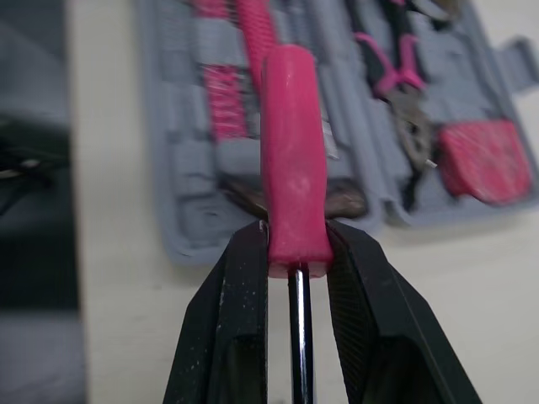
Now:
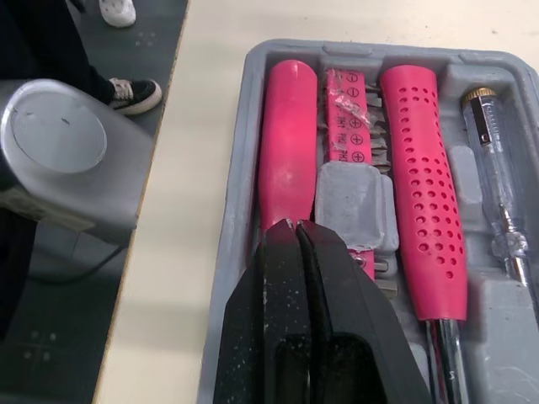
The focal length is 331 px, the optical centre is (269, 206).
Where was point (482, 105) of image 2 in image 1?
out of view
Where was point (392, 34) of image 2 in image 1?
out of view
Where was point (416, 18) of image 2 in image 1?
out of view
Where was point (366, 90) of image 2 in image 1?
out of view
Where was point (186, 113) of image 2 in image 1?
out of view
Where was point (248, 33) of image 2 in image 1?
out of view
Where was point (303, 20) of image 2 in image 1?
out of view
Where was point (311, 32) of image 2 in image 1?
out of view
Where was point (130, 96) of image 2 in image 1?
out of view
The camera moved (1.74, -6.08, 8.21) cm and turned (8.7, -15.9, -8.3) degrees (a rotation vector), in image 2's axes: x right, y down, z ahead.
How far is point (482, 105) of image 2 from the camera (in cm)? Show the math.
Same point in image 1: out of view, so can't triangulate
Depth by eye ≈ 13.4 cm
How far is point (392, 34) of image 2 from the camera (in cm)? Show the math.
Same point in image 1: out of view, so can't triangulate
Depth by eye ≈ 17.3 cm
